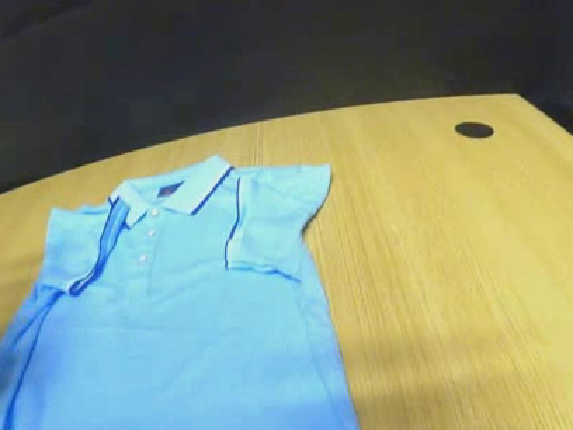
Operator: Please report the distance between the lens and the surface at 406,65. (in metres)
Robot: 0.645 m
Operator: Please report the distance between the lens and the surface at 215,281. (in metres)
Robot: 0.410 m
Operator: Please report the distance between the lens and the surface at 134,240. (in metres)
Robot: 0.493 m
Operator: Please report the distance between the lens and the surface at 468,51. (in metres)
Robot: 0.620 m
